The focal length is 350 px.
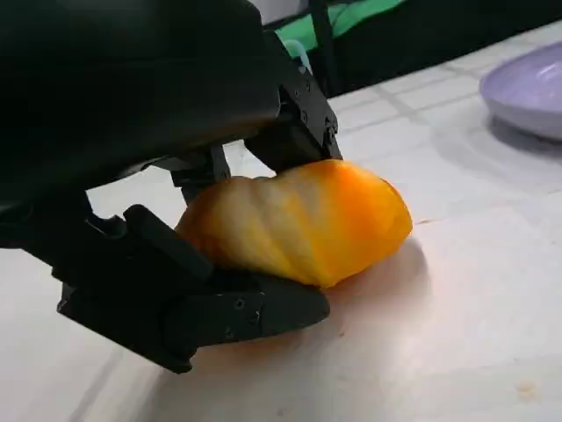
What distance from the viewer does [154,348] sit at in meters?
0.08

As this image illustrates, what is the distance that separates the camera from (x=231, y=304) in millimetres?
93

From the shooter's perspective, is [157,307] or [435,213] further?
[435,213]

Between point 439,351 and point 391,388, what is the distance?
2.0cm

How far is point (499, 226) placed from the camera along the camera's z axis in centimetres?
15.1

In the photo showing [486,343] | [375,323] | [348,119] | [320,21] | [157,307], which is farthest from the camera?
[320,21]

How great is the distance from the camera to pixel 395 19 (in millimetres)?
489

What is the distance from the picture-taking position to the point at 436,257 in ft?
0.48

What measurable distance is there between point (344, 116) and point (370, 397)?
34.0 centimetres

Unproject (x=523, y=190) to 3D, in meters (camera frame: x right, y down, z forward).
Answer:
(0.116, -0.011, 0.167)

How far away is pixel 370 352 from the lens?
11.7cm

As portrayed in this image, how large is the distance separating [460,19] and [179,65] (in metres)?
0.55

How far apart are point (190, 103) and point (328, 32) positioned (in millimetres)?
517

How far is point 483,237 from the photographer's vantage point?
14.8 centimetres

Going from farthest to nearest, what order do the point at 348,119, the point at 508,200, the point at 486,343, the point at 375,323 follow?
the point at 348,119
the point at 508,200
the point at 375,323
the point at 486,343

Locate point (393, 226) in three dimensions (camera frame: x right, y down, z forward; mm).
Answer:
(38, 5, 121)

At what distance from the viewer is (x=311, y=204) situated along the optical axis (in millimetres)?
109

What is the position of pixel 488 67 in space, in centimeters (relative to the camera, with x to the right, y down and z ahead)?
(22.8, -16.4, 38.4)

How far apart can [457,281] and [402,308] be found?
0.95 inches

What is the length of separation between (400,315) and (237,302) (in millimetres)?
65

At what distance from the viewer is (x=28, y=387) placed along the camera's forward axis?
0.16 m

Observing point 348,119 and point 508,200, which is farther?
point 348,119

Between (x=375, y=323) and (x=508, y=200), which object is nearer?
(x=375, y=323)
